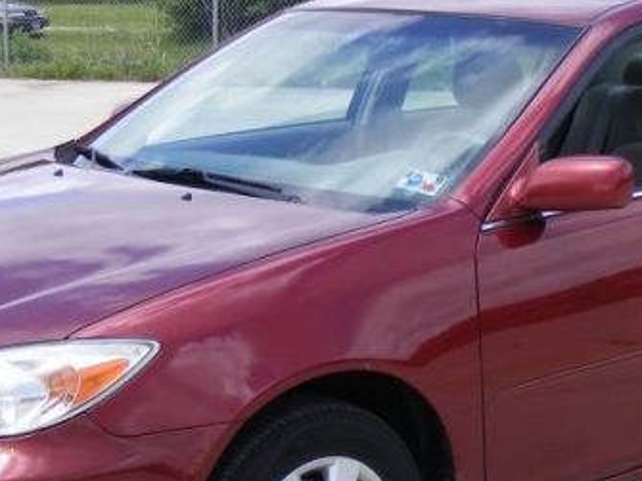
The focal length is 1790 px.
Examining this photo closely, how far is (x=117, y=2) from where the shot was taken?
2889 centimetres

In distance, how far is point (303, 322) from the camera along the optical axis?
3984 millimetres

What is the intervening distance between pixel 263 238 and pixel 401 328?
39cm

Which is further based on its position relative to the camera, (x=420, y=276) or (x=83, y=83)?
(x=83, y=83)

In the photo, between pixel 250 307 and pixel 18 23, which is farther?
pixel 18 23

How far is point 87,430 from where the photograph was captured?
3685 mm

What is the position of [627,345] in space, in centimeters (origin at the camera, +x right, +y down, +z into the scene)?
(80, 27, 465)

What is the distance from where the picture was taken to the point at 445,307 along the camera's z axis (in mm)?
4234

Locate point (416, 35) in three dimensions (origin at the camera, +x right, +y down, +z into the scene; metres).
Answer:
(0.28, -0.59, 5.19)

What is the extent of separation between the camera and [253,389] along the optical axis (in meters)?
3.85

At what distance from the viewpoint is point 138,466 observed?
371 centimetres

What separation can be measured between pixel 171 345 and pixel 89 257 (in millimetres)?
467

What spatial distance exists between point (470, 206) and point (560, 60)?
610 mm

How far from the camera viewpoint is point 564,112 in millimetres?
4685

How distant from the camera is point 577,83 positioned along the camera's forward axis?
15.5ft

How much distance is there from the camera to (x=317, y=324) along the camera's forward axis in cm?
400

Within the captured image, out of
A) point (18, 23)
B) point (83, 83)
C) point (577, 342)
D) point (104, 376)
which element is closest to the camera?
point (104, 376)

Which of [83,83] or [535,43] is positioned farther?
[83,83]

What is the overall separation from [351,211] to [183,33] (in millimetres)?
19951

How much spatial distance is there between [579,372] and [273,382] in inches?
39.7

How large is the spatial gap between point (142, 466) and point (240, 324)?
0.39 metres

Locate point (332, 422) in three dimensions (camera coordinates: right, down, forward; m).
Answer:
(0.03, 0.41, 4.01)

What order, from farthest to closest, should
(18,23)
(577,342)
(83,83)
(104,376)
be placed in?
(18,23)
(83,83)
(577,342)
(104,376)
